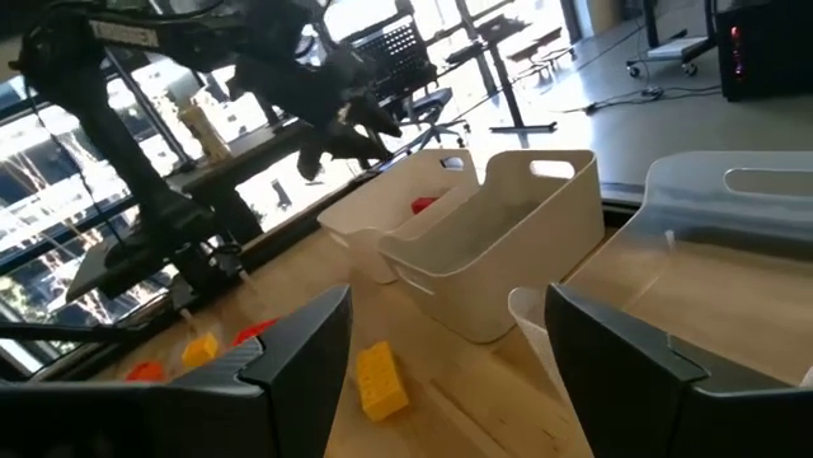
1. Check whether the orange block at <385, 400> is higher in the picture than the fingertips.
No
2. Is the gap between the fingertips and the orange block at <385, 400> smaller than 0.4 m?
Yes
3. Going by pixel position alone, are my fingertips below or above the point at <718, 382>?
Above
